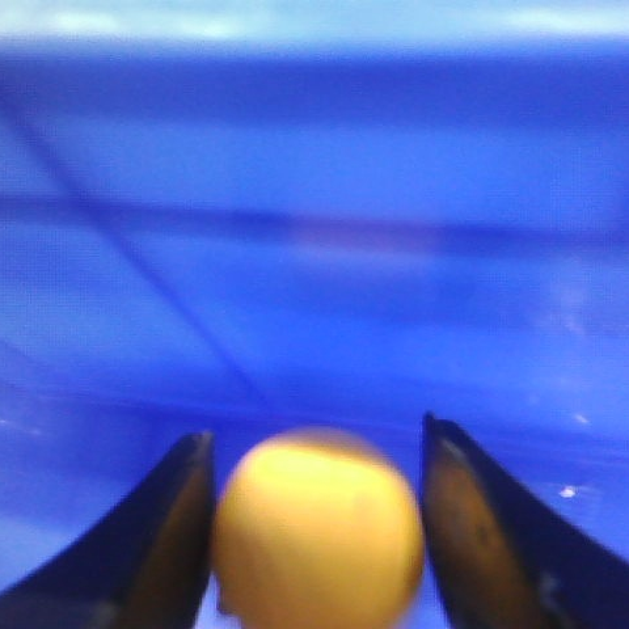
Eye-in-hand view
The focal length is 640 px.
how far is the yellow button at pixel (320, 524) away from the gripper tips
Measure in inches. 0.6 inches
